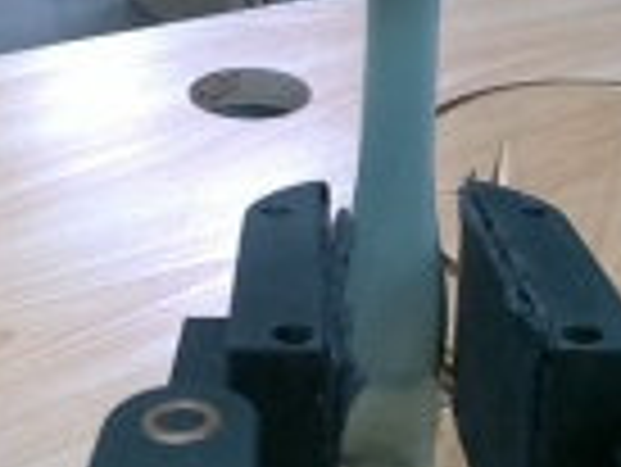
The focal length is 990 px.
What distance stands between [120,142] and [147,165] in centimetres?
2.1

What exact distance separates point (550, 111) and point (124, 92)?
0.252 metres

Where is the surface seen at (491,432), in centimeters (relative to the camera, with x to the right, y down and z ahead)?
(1.6, 1.8, 8.9)

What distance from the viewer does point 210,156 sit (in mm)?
355

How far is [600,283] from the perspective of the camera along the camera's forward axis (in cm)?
8.7

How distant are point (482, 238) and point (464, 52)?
0.367m

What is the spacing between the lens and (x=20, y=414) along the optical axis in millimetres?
241

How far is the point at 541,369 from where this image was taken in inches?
3.09

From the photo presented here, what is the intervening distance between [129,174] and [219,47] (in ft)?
0.398

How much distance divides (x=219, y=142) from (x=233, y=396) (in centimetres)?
29.3

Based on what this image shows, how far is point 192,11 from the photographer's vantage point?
1819 mm

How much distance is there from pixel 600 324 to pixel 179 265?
0.742 ft

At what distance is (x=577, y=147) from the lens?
17.9cm

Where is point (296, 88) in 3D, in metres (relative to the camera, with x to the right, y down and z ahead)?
(-0.006, -0.060, 0.408)

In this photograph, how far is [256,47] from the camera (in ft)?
1.458

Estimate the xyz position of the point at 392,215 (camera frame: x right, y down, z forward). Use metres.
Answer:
(0.008, -0.002, 0.101)

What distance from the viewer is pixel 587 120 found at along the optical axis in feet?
0.579

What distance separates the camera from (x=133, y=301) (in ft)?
0.922
